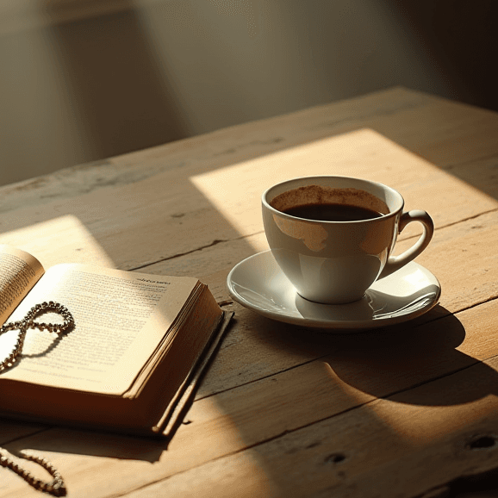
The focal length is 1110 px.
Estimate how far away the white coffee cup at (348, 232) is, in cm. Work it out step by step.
Edge pixels: (264, 230), (434, 230)
Actual span ~ 13.5 cm
Apparent span = 434 - 264 = 170 px
Distance from the camera = focal length * actual span / apparent span = 1110 * 13.5 / 170 = 88.1 cm
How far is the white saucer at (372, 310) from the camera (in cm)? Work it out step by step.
Edge pixels: (226, 285), (438, 299)
Actual span ~ 17.2 cm
Apparent span = sqrt((438 - 226)**2 + (299 - 285)**2) = 212 px
Distance from the camera = focal length * actual span / apparent span = 1110 * 17.2 / 212 = 90.1 cm
